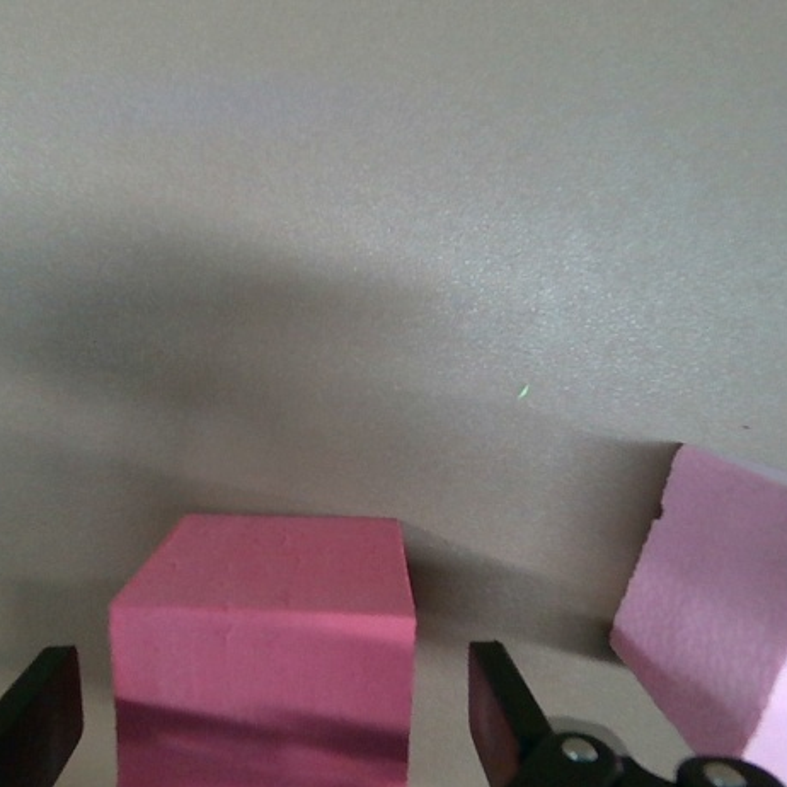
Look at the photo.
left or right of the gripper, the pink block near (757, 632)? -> The pink block near (757, 632)? right.
